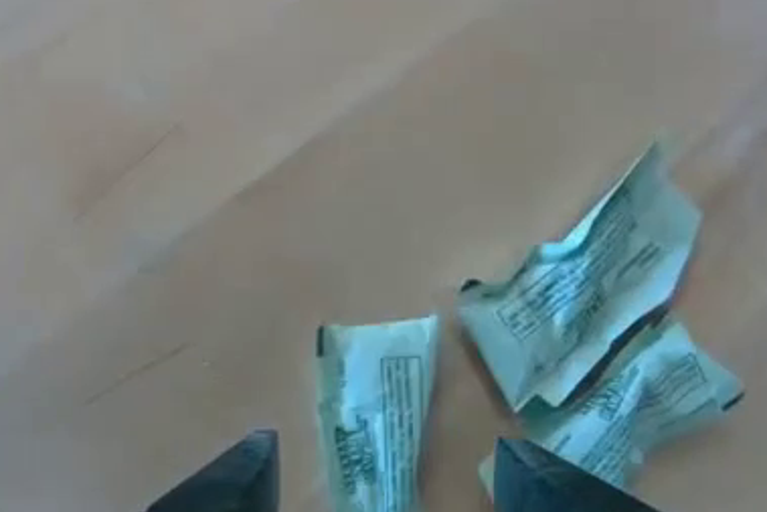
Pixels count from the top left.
* **pre-approach end effector alignment for the pale green paper sachet located at x=375, y=357:** Left 2 mm; up 11 mm
* **the pale green paper sachet located at x=375, y=357 forward separation from the gripper tips along the approach axis:** 25 mm
